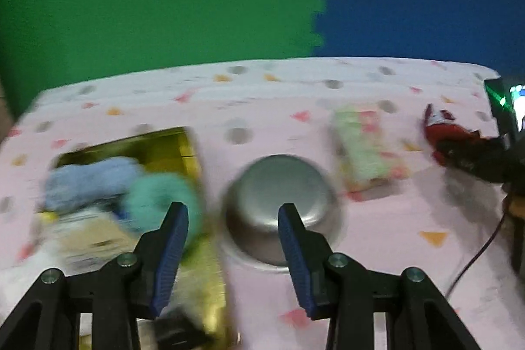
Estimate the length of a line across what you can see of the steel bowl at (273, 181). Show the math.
Physical span ≈ 10.4 cm
Edges: (230, 235), (328, 182)
Apparent span = √((328 − 230)² + (235 − 182)²) = 111 px
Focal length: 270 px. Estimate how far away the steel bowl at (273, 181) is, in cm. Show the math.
Depth = focal length × physical span ÷ apparent span = 270 × 10.4 ÷ 111 = 25.3 cm
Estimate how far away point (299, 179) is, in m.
0.240
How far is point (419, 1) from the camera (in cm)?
41.5
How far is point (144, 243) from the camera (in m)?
0.087
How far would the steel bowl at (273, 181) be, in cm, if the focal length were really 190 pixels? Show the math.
Depth = focal length × physical span ÷ apparent span = 190 × 10.4 ÷ 111 = 17.8 cm
